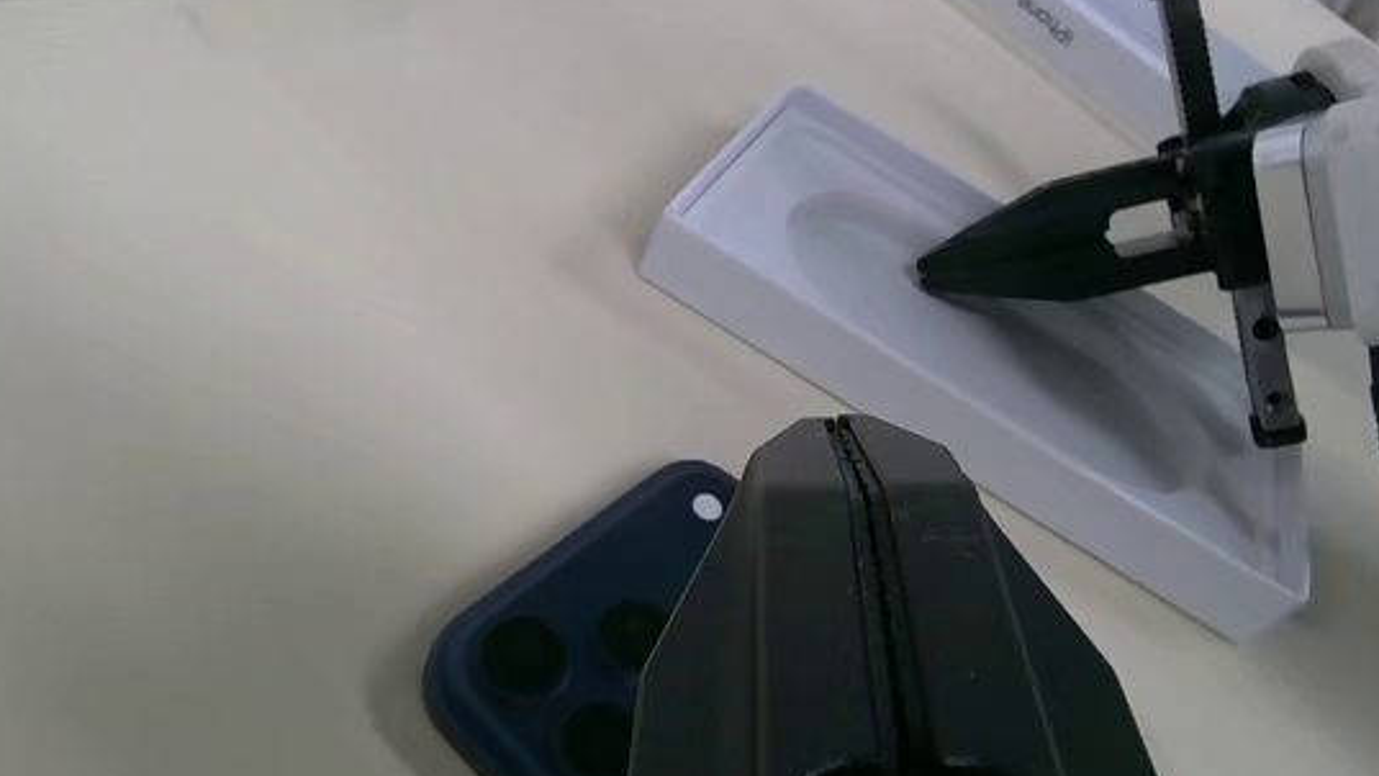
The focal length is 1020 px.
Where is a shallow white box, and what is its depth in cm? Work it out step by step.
Position in the image: (1095, 414)
Edges: (706, 169), (1305, 538)
Apparent size = √((1305 - 706)² + (538 - 169)²) = 704 px
Actual size ≈ 17.5 cm
Distance from the camera = focal length × actual size / apparent size = 1020 × 17.5 / 704 = 25.4 cm
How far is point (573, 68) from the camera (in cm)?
27.5
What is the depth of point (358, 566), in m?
0.162
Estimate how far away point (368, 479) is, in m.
0.173
